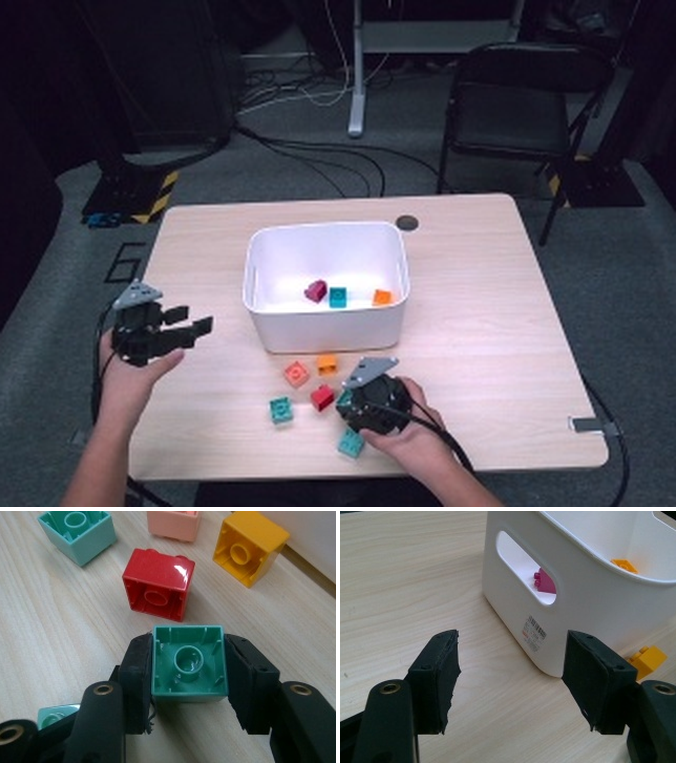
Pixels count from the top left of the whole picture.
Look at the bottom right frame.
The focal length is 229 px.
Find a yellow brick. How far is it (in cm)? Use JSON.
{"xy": [647, 661], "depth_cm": 23.9}
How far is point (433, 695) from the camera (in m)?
0.074
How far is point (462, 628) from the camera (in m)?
0.269
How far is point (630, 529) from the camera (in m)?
0.339
